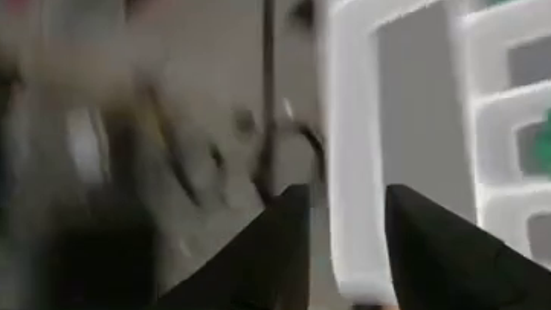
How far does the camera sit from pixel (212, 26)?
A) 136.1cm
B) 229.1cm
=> B)
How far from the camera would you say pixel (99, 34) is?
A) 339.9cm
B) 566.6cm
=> A)
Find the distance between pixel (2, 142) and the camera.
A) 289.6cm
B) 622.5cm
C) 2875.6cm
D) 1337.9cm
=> A)
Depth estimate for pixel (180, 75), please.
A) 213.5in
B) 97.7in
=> B)
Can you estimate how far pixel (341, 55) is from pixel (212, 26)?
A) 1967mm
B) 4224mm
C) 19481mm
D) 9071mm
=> A)
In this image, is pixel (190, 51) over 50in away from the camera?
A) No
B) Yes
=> B)
